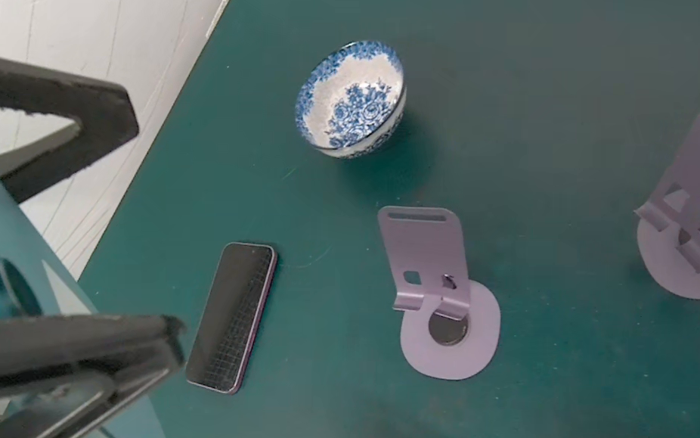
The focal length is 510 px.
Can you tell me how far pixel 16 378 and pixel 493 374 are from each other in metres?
0.366

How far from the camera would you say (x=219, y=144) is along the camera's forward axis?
65.7 centimetres

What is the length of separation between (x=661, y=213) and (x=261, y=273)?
1.153 ft

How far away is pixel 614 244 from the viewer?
0.403m

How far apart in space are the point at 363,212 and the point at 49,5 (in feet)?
1.460

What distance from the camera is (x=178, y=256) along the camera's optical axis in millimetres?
600

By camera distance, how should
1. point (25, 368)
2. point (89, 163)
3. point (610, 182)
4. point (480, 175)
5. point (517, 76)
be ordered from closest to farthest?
point (25, 368)
point (89, 163)
point (610, 182)
point (480, 175)
point (517, 76)

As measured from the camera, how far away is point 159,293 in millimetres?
587

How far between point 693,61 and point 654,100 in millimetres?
42

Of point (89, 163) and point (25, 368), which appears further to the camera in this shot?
point (89, 163)

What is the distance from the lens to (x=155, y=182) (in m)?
0.681

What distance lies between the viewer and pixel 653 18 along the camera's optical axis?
0.481 metres

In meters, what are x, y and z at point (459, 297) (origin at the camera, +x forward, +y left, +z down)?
(0.368, -0.080, 0.055)

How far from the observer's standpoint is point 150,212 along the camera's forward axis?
2.158 ft

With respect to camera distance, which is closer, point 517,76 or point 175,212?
point 517,76

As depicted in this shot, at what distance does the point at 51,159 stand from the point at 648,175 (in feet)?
1.378

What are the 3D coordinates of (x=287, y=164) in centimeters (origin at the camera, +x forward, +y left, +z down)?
(59.1, 7.1, -5.4)

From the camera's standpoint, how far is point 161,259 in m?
0.611

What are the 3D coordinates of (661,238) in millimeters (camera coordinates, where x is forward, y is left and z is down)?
(389, -232, 16)

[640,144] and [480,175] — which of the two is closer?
[640,144]

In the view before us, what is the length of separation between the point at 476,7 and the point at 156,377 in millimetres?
559

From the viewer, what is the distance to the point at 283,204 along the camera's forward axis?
56.7 centimetres

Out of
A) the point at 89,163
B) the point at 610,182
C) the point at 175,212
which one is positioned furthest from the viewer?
the point at 175,212
